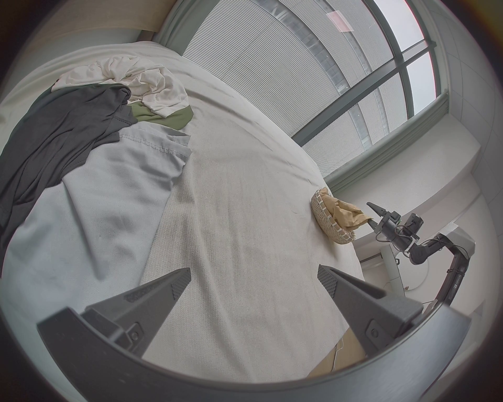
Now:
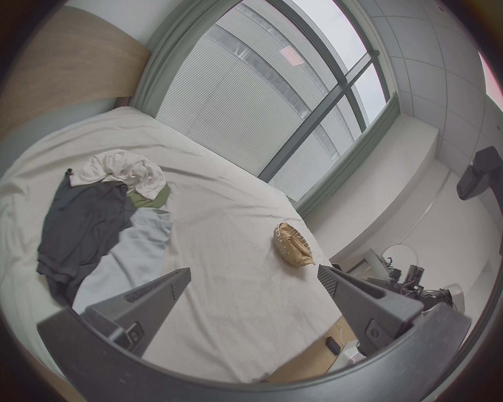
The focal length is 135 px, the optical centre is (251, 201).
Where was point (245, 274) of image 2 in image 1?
[287, 249]
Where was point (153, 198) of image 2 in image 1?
[166, 115]
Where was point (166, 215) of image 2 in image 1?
[182, 139]
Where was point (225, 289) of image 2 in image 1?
[262, 269]
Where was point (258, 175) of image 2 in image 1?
[290, 137]
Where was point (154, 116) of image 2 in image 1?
[180, 54]
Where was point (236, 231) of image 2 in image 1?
[276, 187]
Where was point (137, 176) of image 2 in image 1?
[148, 83]
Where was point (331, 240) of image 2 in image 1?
hidden
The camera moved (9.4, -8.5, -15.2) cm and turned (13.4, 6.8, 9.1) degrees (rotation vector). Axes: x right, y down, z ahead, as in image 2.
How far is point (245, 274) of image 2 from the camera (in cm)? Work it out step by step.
Same point in image 1: (287, 249)
Lens distortion: too large to triangulate
Depth: about 44.0 cm
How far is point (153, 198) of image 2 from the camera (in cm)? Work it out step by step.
Same point in image 1: (166, 115)
Lens distortion: too large to triangulate
Depth: about 38.7 cm
